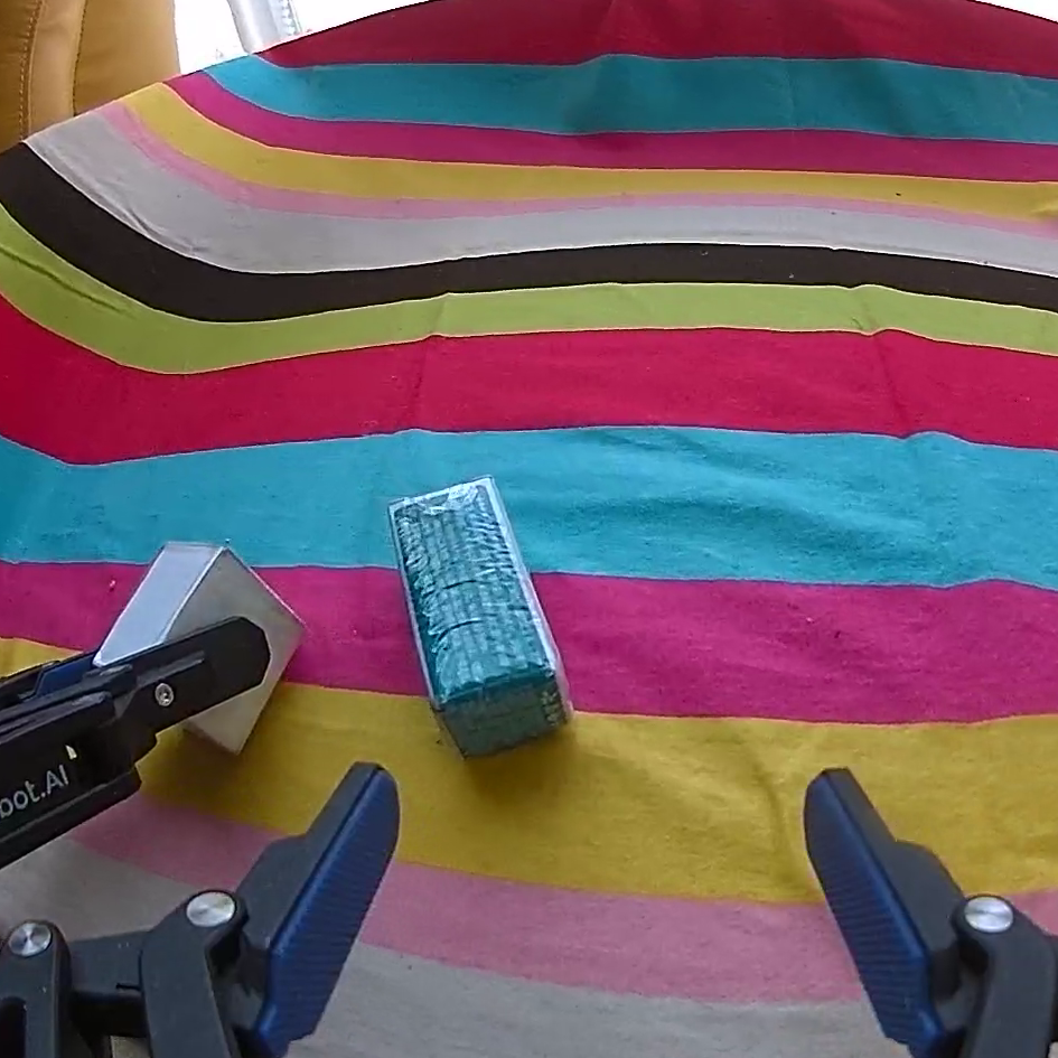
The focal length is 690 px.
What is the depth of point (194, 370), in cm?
30.7
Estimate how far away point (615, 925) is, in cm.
13.7
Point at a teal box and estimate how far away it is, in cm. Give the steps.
Location: (476, 615)
Edges: (413, 635), (538, 600)
Span in pixels = sqrt((538 - 413)**2 + (635 - 600)**2) = 130 px
Physical span ~ 3.0 cm
Distance from the camera = focal length * physical span / span in pixels = 690 * 3.0 / 130 = 15.9 cm
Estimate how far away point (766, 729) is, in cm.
15.9
